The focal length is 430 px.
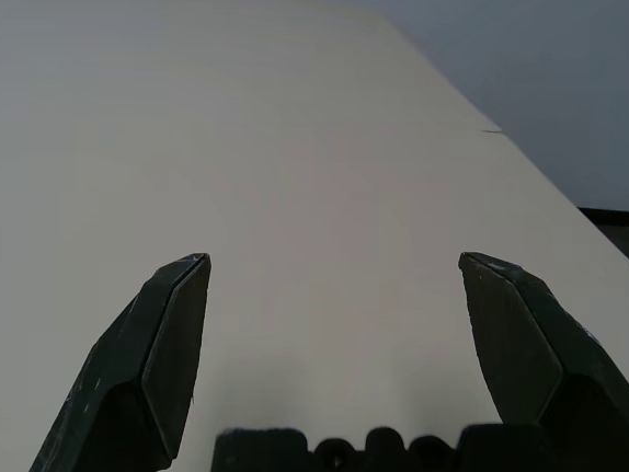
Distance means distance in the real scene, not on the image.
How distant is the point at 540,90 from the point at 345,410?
899 millimetres

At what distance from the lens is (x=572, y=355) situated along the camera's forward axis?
0.255 ft

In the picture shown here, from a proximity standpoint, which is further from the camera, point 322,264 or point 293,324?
point 322,264

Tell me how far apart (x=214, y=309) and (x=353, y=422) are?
3.21 inches

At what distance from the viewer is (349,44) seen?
2.062 feet

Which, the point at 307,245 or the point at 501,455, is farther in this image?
the point at 307,245

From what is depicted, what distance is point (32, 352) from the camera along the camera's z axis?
0.552 ft

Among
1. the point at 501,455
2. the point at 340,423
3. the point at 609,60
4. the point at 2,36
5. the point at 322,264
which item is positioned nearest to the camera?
the point at 501,455

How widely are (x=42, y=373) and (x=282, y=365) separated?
0.310ft

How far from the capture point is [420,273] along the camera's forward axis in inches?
9.99

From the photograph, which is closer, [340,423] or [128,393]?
[128,393]

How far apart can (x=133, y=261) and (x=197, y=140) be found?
144mm

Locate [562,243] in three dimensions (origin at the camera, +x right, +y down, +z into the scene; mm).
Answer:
(177, 6, 312)

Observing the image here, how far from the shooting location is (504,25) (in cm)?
77.2

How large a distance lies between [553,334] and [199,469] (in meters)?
0.125

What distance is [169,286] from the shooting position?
98 millimetres

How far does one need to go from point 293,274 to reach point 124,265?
0.284 ft

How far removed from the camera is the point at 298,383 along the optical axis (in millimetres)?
180

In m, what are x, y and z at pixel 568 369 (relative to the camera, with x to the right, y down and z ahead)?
(0.044, 0.023, 0.075)

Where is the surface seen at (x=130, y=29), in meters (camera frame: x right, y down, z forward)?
(-0.221, -0.249, 0.514)

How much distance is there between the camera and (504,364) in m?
0.097

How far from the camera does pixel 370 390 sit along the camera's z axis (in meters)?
0.184

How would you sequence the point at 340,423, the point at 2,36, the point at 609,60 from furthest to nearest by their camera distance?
the point at 609,60, the point at 2,36, the point at 340,423
